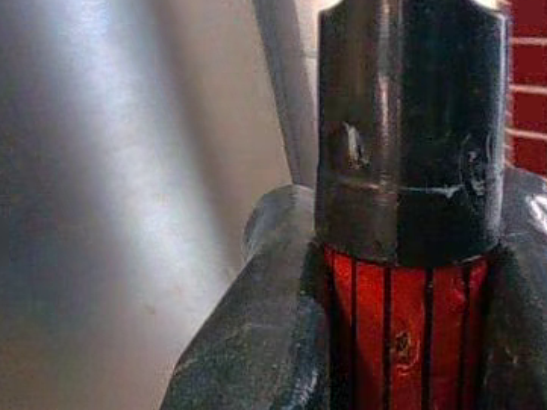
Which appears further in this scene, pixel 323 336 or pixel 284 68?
pixel 284 68

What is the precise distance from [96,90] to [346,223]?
23.10 inches

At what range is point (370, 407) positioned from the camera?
7.6 centimetres

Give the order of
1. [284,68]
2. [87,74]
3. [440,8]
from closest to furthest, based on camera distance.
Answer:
1. [440,8]
2. [87,74]
3. [284,68]

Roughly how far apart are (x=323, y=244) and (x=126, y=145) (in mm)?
600

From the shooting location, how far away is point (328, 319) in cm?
7.0

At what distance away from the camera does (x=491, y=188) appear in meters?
0.068

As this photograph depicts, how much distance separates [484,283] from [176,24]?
64.2cm

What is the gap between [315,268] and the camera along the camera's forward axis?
73 millimetres

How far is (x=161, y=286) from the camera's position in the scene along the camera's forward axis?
714 millimetres

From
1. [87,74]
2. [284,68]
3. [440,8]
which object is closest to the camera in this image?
[440,8]

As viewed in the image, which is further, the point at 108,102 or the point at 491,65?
the point at 108,102

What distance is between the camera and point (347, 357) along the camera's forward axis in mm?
75

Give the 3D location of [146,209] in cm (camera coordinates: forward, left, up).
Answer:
(68.3, 13.3, -0.5)

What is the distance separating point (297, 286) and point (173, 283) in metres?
0.670

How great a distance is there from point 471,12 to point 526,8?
545mm

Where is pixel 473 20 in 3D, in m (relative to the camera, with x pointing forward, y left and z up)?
(0.063, -0.021, 0.020)

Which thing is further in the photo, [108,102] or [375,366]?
[108,102]

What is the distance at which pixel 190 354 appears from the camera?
2.72 inches

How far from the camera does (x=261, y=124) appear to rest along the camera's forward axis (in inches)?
30.36

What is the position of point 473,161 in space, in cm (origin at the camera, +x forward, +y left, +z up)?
(6.6, -2.2, 0.5)

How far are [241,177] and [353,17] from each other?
702 millimetres

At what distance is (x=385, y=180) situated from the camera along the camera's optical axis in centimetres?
6.6
